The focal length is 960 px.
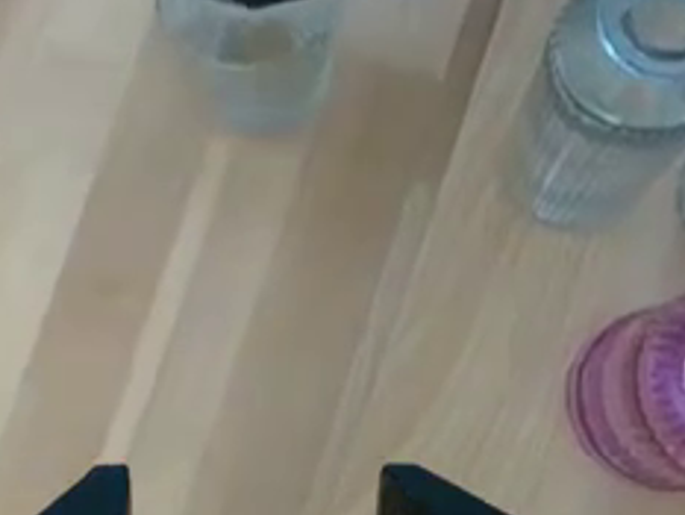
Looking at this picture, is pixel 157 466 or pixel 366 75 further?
pixel 366 75

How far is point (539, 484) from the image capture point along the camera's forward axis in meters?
0.370

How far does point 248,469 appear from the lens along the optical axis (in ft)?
1.351

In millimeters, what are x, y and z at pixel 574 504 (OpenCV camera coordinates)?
(84, 93, 369)

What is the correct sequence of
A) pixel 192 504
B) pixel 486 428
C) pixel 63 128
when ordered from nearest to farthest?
1. pixel 486 428
2. pixel 192 504
3. pixel 63 128

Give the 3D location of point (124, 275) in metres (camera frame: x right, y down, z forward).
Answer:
(-0.101, 0.008, 0.431)

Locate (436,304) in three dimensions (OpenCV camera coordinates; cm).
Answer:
(3.5, 1.9, 38.5)

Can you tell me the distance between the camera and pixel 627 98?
0.271m

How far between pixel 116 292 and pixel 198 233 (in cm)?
4.7

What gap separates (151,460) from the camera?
0.413 m

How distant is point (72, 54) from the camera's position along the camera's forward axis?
1.488ft

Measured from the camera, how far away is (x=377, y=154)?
17.29 inches

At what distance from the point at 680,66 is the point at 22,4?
319mm

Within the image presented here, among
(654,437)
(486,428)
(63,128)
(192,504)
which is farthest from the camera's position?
(63,128)

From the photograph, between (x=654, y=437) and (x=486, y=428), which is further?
(x=486, y=428)

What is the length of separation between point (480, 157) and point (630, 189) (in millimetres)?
72

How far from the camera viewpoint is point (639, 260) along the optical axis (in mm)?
389

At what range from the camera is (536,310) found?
1.260 feet

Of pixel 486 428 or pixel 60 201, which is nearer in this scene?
pixel 486 428

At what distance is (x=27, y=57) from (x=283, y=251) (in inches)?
6.29

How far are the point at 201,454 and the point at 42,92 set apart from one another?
0.190 metres

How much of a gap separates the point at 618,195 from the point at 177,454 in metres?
0.207

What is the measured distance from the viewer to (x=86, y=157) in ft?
1.453
